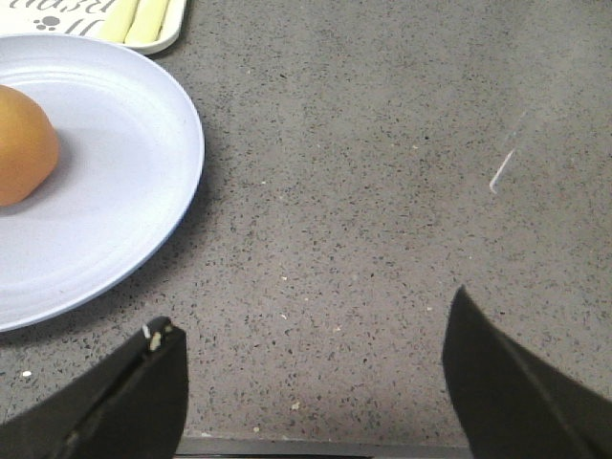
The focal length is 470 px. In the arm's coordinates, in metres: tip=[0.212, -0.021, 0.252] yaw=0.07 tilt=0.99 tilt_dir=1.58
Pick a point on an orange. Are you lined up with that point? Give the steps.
Orange: pixel (29, 138)
Spot straight below the gripper: (291, 454)
Gap right in the picture ~ -0.149 m
Gap up in the picture ~ 0.150 m
Picture right, in the arm's axes = (cos(yaw), sin(yaw)) = (cos(0.07), sin(0.07)) = (0.998, 0.070)
Picture up, in the arm's axes = (-sin(yaw), cos(yaw)) = (-0.070, 0.998)
Move = gap right * picture right + gap up * picture up = -0.149 * (0.998, 0.070) + 0.150 * (-0.070, 0.998) = (-0.159, 0.139) m
Target = tip + move = (0.212, -0.021) + (-0.159, 0.139) = (0.053, 0.118) m
Length of the move = sqrt((-0.159)**2 + 0.139**2) = 0.211 m
Lined up (within 0.02 m)? 0.211 >= 0.02, so no
